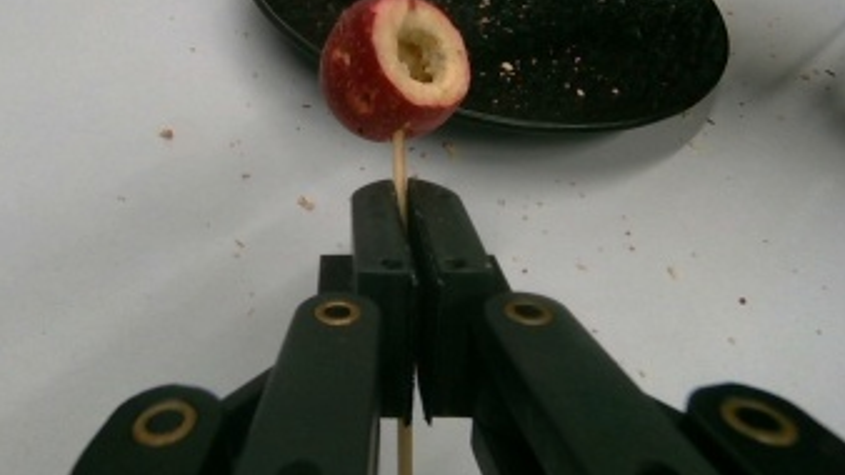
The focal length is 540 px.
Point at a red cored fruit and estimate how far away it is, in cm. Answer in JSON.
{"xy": [393, 63], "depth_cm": 8.6}
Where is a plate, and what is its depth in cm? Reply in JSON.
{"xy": [588, 21], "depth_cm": 24.1}
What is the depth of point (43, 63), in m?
0.20
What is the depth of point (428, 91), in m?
0.09
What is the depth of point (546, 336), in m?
0.07
